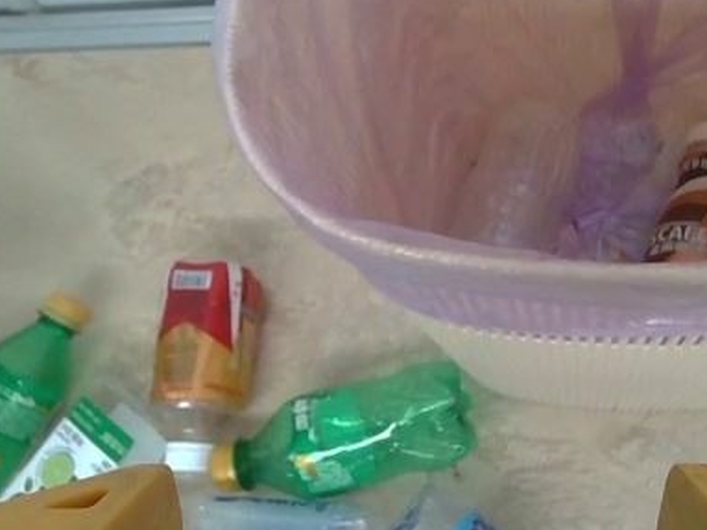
If the brown-labelled bottle at pixel [700, 192] and the crushed green bottle at pixel [355, 434] got mixed up and traded places, where would the brown-labelled bottle at pixel [700, 192] sit relative to the crushed green bottle at pixel [355, 434] afterward, left or right?
left

A list of the two items meant to run from right to left was accidentally written left to right. Which item heads that mistaken list, the brown-labelled bottle at pixel [700, 192] or the crushed green bottle at pixel [355, 434]?
the crushed green bottle

